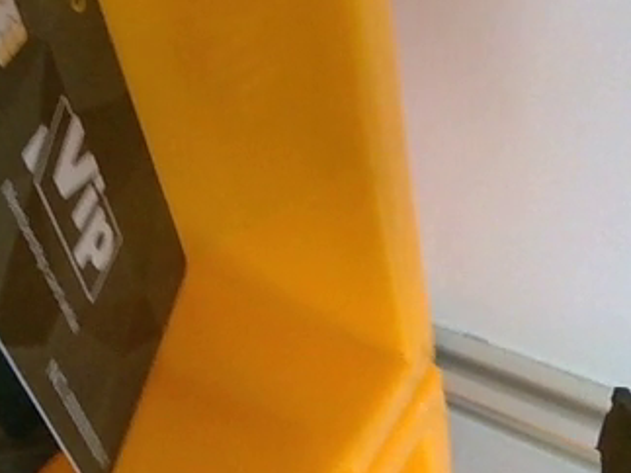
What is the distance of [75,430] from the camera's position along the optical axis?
0.119 metres

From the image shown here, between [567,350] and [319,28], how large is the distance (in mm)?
250

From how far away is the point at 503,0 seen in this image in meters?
0.204

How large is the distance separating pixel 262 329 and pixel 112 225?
37 millimetres

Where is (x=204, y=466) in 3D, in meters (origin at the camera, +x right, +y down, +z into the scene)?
(-0.019, 0.038, 0.130)

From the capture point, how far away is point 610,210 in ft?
0.790

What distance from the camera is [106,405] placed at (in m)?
0.128

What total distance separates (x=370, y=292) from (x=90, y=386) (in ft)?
0.158

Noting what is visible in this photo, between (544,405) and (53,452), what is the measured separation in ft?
0.865

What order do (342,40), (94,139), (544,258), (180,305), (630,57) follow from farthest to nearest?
(544,258), (630,57), (180,305), (94,139), (342,40)

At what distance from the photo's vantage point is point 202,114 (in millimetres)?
118

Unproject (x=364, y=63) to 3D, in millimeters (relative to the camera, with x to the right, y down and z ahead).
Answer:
(6, -23, 101)

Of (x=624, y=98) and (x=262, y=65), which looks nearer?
(x=262, y=65)

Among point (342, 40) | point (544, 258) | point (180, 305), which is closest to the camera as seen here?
point (342, 40)

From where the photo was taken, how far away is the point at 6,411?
11.8cm

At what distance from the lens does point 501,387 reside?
35.9 cm

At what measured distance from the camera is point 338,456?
0.131m

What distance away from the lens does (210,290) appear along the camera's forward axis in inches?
5.93

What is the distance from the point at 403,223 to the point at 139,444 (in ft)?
0.193

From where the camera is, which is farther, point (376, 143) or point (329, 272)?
point (329, 272)

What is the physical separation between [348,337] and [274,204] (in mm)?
31

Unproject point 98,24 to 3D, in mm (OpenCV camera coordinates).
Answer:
(-34, -33, 115)

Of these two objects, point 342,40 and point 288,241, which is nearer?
point 342,40
